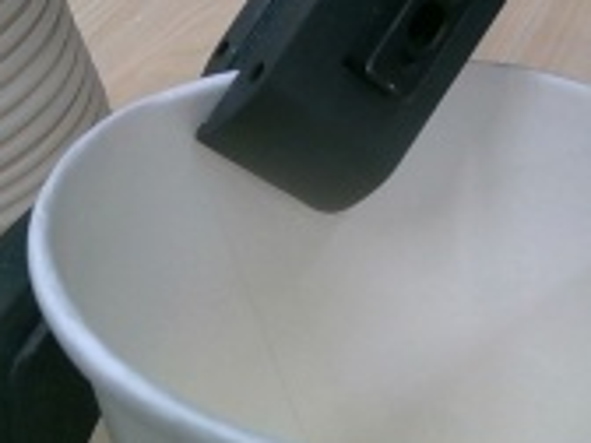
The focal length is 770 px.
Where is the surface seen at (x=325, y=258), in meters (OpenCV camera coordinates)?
(0.004, 0.005, 0.099)

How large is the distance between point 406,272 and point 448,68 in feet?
0.091

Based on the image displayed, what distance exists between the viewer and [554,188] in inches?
3.55

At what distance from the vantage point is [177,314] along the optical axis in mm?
89

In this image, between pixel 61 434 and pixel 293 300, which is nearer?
pixel 61 434

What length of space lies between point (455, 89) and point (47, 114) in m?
0.108

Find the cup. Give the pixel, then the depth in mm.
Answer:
[423, 353], 107 mm

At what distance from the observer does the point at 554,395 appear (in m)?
0.096

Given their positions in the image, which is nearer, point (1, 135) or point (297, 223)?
point (297, 223)

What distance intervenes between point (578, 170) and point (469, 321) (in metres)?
0.026

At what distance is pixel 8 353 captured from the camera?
0.068 m

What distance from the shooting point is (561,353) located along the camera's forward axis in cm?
9.5

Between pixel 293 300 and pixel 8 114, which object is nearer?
pixel 293 300

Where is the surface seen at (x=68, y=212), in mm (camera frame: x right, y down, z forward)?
(-21, -1, 72)

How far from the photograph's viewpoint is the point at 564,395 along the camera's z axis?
94 mm

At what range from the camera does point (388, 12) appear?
0.300ft

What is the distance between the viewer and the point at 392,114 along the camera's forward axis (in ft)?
0.332

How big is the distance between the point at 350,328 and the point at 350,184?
20mm
